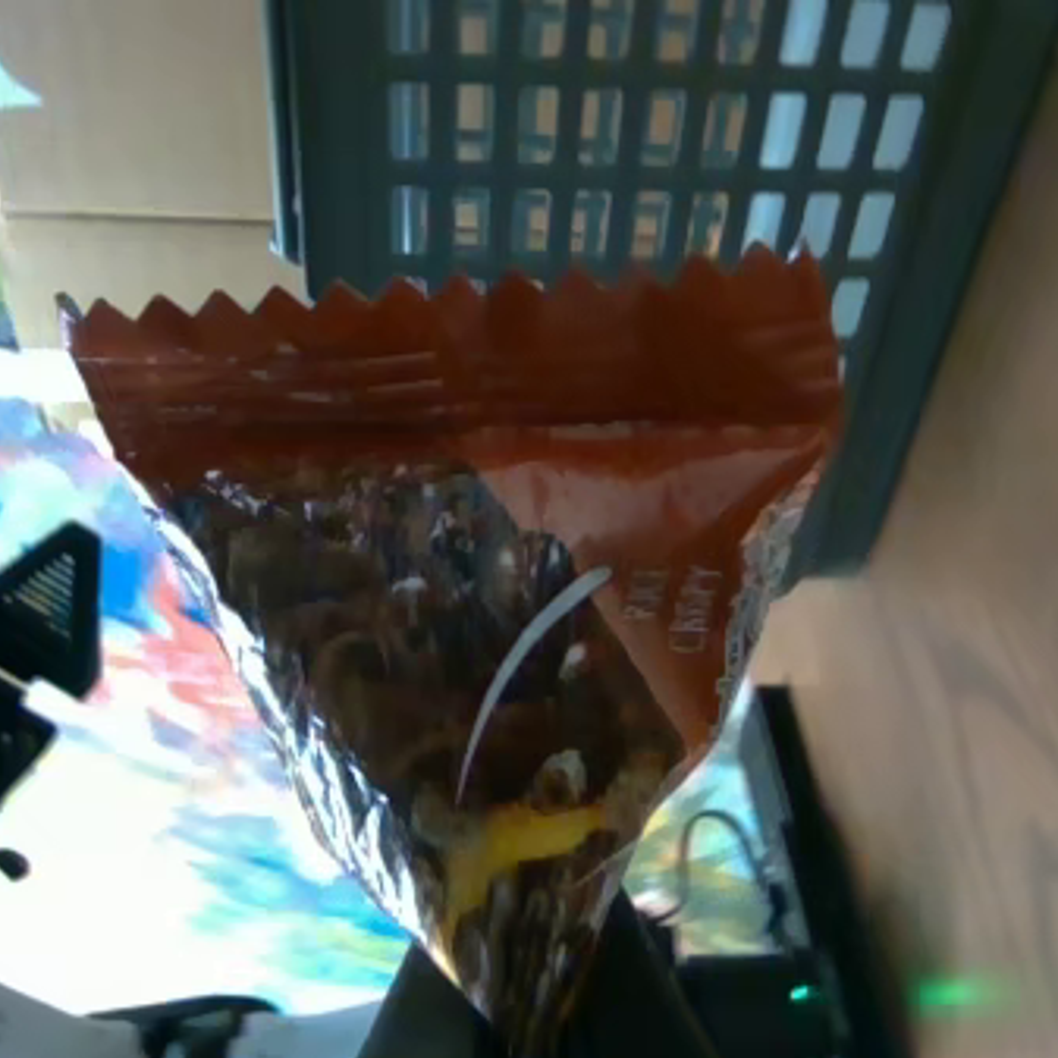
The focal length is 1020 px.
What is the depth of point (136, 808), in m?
1.372
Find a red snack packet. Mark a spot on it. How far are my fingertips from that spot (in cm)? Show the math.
Where the fingertips would meet: at (506, 935), depth ≈ 9.5 cm
Red snack packet: at (478, 481), depth ≈ 8.1 cm
Ahead = object depth − fingertip depth = 8.1 − 9.5 = -1.4 cm
Right of the fingertips ≈ -0.2 cm
Down from the fingertips ≈ -4.1 cm
Distance = √(ahead² + right² + down²) = √((-1.4)² + (-0.2)² + (-4.1)²) = 4.3 cm
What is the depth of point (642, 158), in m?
0.368
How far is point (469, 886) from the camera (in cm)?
6.9
